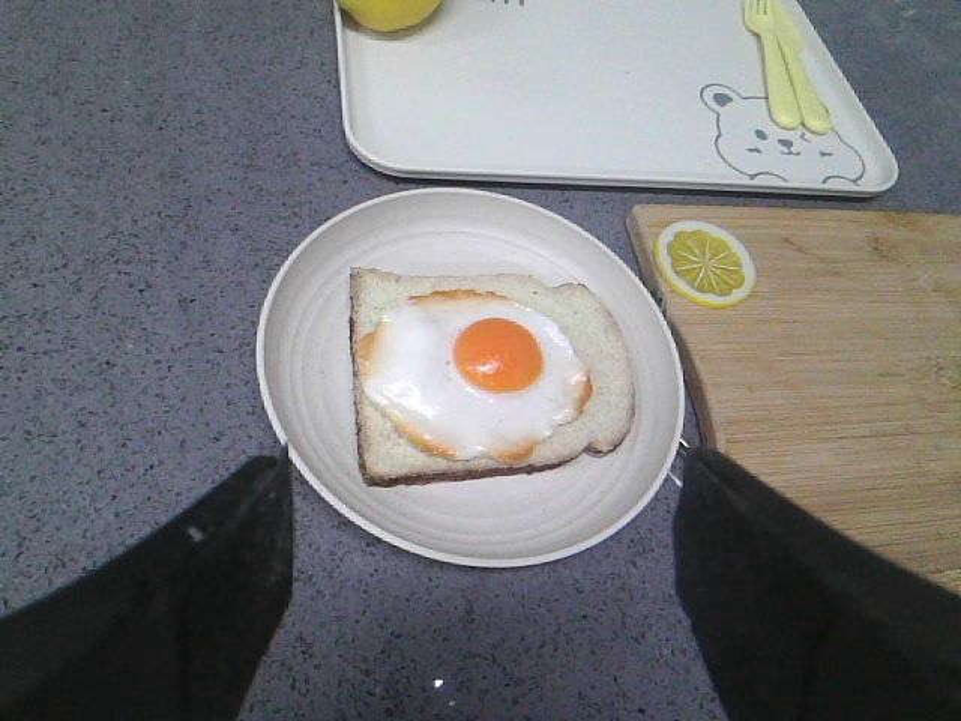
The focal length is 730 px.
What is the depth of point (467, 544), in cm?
30.0
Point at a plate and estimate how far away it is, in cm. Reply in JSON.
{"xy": [502, 521], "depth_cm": 31.6}
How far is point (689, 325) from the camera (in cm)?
38.9
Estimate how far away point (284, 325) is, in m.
0.333
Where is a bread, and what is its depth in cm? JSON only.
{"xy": [392, 461], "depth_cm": 30.7}
